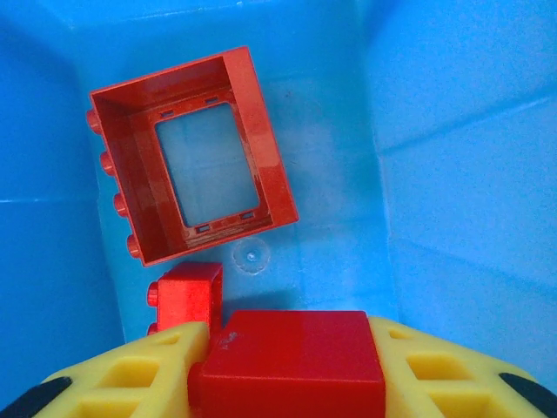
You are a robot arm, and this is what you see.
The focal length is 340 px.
How far is the small red brick near (185, 297) from where the picture was taken?
A: 12.2cm B: 39.4cm C: 26.7cm D: 18.1cm
A

Between the small red brick near (185, 297) and pixel (419, 203), how far is it?
A: 17.3cm B: 9.0cm
B

Does pixel (419, 203) fall at a range of less than 20cm from the camera?
A: Yes B: No
A

